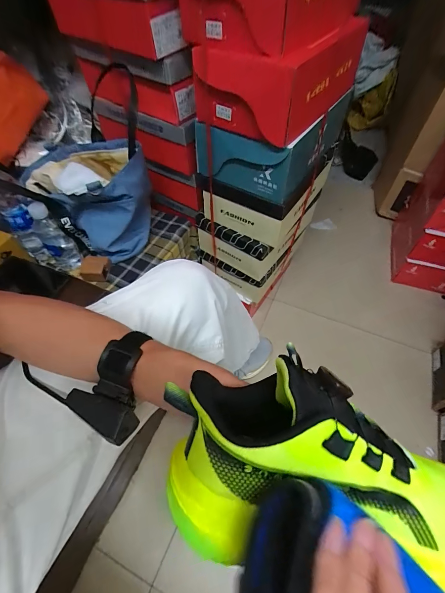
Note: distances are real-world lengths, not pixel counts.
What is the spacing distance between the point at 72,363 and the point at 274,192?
0.46m

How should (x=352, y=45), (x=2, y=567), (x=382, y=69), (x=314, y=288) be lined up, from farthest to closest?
(x=382, y=69) > (x=314, y=288) > (x=352, y=45) > (x=2, y=567)

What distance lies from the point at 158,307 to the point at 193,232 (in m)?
0.48

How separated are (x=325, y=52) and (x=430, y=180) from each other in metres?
0.79

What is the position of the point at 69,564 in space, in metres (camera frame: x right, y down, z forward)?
(-0.290, 0.509, 0.539)

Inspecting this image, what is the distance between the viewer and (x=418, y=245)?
88.2cm

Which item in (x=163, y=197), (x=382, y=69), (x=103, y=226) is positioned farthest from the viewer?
(x=382, y=69)

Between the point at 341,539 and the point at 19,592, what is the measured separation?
0.32m

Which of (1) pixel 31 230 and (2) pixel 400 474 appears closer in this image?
(2) pixel 400 474

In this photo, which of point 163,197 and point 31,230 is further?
point 163,197

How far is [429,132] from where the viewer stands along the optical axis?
94.9cm

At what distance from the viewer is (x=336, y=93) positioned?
1.789ft

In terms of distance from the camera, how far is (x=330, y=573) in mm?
146

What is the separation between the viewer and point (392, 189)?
112.5 cm

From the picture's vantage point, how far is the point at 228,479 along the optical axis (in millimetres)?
175

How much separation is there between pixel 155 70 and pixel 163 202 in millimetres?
354

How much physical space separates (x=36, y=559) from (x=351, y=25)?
82.4 cm

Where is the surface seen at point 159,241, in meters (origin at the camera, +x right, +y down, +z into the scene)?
(-0.164, -0.142, 0.733)

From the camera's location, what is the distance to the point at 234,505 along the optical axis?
176 millimetres

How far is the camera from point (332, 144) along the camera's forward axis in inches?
26.95

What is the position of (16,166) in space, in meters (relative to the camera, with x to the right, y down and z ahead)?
(-0.512, -0.323, 0.708)

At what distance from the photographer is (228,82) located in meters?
0.51

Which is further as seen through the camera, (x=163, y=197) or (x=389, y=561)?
(x=163, y=197)
